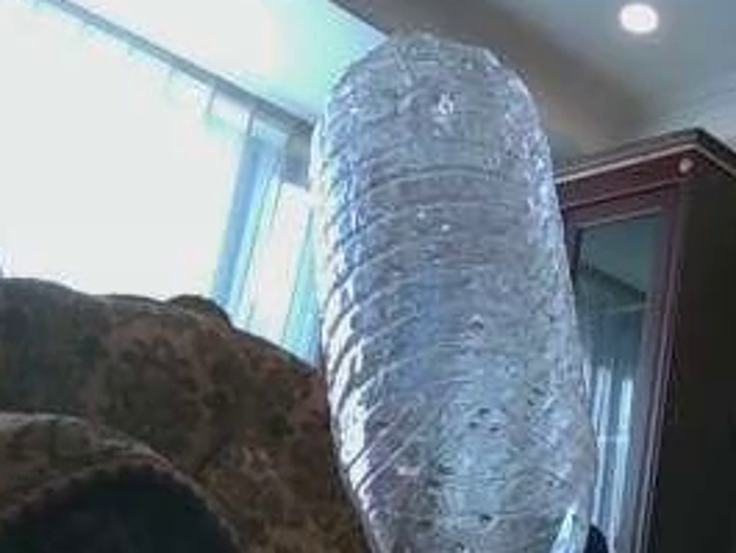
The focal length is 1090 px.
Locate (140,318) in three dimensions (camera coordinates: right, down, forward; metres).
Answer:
(-0.365, 0.069, 1.776)

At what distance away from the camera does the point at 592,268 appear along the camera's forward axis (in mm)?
3237

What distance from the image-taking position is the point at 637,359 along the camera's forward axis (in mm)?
3061

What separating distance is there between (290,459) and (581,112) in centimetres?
240.9

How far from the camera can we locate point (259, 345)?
1942mm

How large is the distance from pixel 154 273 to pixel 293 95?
82.5cm

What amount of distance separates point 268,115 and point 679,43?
157.9 centimetres

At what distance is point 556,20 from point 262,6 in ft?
3.101

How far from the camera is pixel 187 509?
104.8 cm

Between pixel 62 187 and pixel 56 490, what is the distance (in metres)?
2.912

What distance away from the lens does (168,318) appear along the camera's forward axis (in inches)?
71.66

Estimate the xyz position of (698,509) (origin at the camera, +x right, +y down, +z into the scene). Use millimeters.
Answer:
(916, 647, 2937)

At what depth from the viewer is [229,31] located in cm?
368.3

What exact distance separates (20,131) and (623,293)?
6.657 feet

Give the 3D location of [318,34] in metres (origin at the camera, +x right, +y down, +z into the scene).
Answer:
(-0.156, -0.770, 3.555)

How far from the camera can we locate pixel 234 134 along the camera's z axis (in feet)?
13.669

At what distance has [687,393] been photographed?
2.979 metres

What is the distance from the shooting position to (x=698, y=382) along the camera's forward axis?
3009 millimetres
